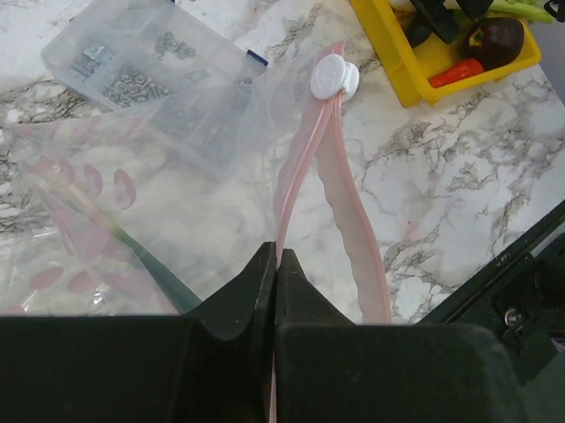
Report the point-to-point distance between the surface at (322,107) and the surface at (446,322). 41.7 cm
What's the camera depth reading for the surface at (460,100)? 55.5 cm
How far away does the surface at (247,181) sit from the point where this was shot? 40.7 cm
ok so the surface at (322,107) and the surface at (347,306), which one is further away from the camera in this shot The surface at (347,306)
How far from the camera would you say the surface at (446,322) is? 46.1 cm
